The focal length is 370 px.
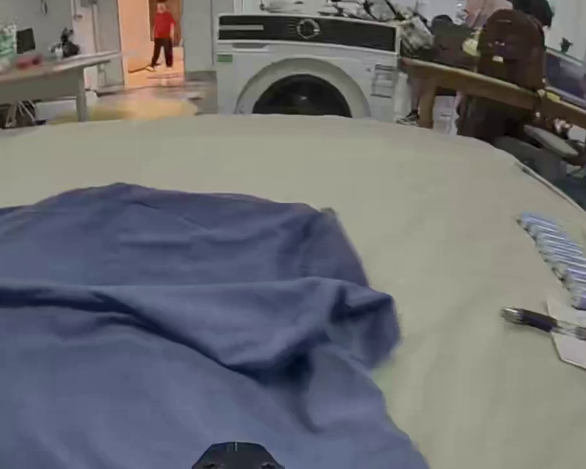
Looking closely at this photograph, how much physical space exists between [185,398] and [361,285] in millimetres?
146

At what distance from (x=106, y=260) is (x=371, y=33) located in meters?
1.117

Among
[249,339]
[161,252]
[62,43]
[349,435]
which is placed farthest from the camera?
[62,43]

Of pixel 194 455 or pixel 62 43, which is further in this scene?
pixel 62 43

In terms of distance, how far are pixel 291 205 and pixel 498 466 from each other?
252 millimetres

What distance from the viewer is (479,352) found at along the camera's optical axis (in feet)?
0.807

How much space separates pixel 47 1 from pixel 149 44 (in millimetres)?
1956

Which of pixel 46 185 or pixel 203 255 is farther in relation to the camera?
pixel 46 185

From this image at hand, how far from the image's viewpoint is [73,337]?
0.204 meters

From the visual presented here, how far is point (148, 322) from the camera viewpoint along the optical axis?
0.219 metres

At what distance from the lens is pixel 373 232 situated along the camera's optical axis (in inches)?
15.33

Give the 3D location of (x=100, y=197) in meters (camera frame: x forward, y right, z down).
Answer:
(0.325, -0.185, -0.041)

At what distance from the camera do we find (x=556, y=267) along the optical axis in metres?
0.369

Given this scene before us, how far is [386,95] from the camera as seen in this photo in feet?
3.805

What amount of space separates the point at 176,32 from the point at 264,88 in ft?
18.778

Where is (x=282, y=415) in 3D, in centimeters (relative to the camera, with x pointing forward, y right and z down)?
(17.9, -0.4, 9.5)

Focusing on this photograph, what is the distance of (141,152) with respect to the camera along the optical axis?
60.5cm

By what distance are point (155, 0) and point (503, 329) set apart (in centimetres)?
677.9

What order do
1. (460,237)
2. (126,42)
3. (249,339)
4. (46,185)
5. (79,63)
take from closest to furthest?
(249,339) < (460,237) < (46,185) < (79,63) < (126,42)

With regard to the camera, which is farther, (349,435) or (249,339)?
(249,339)

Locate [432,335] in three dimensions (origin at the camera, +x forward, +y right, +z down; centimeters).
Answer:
(25.8, 10.6, 7.2)

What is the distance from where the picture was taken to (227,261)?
0.280 meters

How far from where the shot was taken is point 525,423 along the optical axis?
19.2 cm
